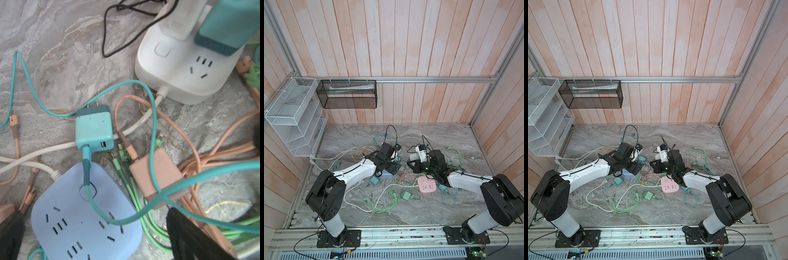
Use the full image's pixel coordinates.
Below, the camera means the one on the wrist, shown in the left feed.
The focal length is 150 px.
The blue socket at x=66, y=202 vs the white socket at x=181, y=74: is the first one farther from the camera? No
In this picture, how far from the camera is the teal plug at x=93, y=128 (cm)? 15.1 centimetres
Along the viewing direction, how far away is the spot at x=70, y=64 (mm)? 200 millimetres
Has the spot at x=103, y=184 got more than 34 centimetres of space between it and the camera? No
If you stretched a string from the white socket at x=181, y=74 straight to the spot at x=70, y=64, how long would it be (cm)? 14.6 centimetres
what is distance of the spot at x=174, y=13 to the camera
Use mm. 155 millimetres
